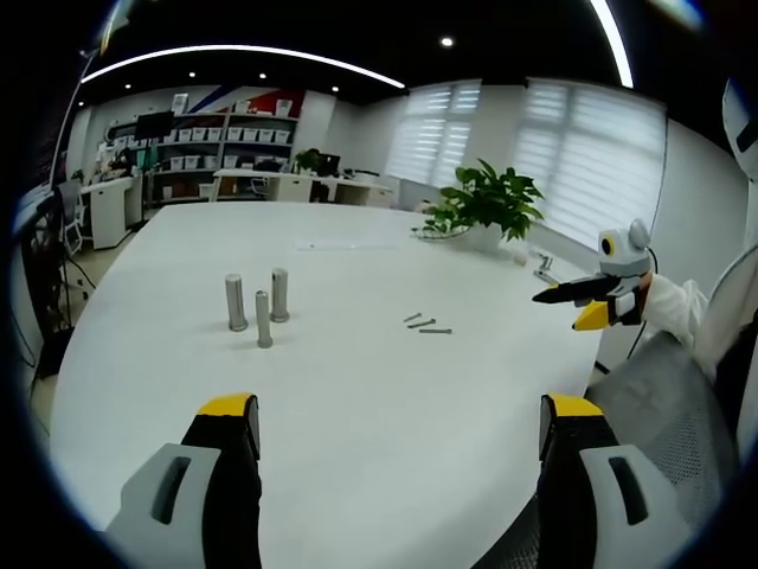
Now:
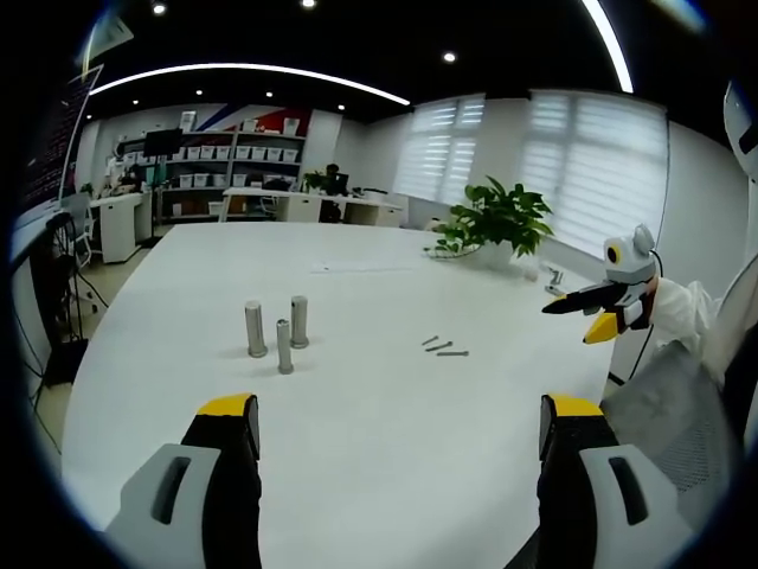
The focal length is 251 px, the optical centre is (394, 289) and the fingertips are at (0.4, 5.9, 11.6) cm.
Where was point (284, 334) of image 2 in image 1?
[263, 306]
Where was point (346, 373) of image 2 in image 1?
[326, 348]
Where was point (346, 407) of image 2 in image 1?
[325, 382]
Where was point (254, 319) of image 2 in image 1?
[234, 292]
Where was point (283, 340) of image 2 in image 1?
[262, 313]
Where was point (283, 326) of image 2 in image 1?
[261, 297]
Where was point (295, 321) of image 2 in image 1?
[275, 295]
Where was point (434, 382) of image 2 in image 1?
[417, 362]
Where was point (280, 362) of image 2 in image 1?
[259, 335]
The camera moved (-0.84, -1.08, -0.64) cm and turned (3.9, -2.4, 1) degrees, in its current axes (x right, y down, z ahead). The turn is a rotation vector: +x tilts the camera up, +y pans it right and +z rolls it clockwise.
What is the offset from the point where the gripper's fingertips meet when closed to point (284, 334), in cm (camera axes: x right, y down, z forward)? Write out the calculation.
Match in image 1: (263, 306)
Lens distortion: small
With the camera's turn undone = (263, 306) rotated by (-3.9, 2.4, -1) degrees = (276, 325)
Disparity in y = 325 − 334 = -9 px, too small to triangulate
Depth ≈ 23.4 cm
Right of the camera ≈ -11.2 cm
Down from the camera ≈ 4.5 cm
From the fingertips = (right, down, depth) − fingertips = (-11.2, 4.5, 23.4) − (0.4, 5.9, 11.6) = (-11.6, -1.4, 11.8) cm
Between the fingers? no
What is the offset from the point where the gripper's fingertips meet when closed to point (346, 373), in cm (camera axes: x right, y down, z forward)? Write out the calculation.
Match in image 1: (326, 348)
Lens distortion: small
With the camera's turn undone = (326, 348) rotated by (-3.9, 2.4, -1) degrees = (337, 367)
Disparity in x = 337 − 346 = -9 px, too small to triangulate
Depth ≈ 27.3 cm
Right of the camera ≈ -5.6 cm
Down from the camera ≈ 9.7 cm
From the fingertips = (right, down, depth) − fingertips = (-5.6, 9.7, 27.3) − (0.4, 5.9, 11.6) = (-6.0, 3.8, 15.7) cm
Between the fingers? no
